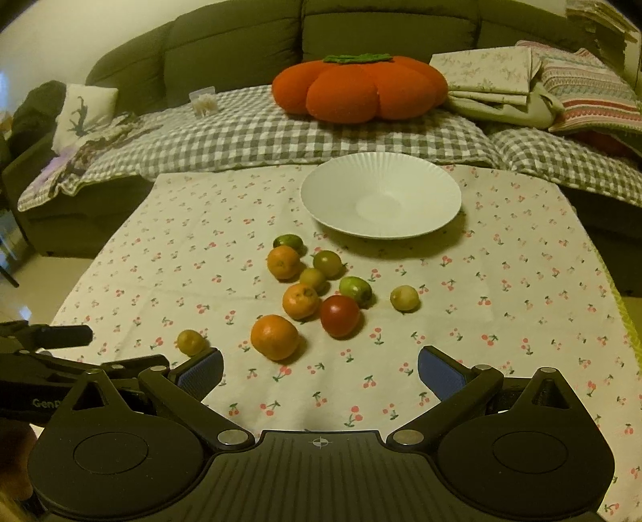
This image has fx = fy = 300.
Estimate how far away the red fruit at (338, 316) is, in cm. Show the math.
True size ≈ 3.8 cm
Opposite edges: (321, 323), (360, 309)
Apparent size = sqrt((360 - 321)^2 + (323 - 309)^2) = 41 px
Distance = focal length * true size / apparent size = 300 * 3.8 / 41 = 27.8 cm
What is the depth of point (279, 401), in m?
0.240
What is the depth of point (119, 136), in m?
0.792
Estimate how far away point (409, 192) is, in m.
0.412
